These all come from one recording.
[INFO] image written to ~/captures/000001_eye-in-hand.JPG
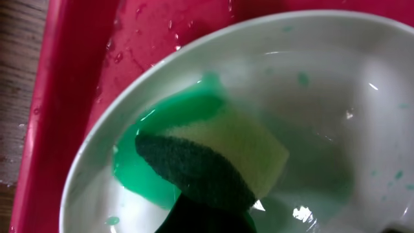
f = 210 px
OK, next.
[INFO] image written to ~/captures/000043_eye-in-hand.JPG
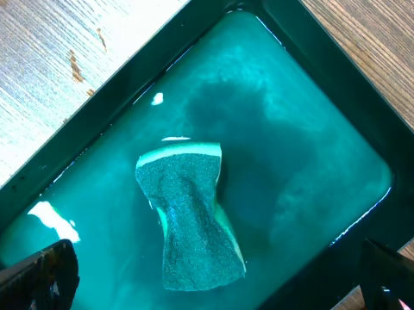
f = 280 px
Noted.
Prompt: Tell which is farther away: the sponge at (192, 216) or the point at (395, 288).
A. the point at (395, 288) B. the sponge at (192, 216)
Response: B.

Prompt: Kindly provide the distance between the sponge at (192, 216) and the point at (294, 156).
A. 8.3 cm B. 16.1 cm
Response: A.

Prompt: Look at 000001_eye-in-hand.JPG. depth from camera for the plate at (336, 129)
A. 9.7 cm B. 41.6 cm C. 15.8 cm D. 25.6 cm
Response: A.

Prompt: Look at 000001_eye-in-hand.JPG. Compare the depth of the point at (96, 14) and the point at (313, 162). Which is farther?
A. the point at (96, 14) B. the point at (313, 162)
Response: B.

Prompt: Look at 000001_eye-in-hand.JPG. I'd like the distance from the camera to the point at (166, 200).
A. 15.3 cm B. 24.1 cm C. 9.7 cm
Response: C.

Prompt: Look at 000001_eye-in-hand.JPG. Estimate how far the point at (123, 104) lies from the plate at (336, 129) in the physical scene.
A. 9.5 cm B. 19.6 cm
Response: A.

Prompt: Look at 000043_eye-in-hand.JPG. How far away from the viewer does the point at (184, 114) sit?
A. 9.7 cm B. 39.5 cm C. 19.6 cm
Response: C.

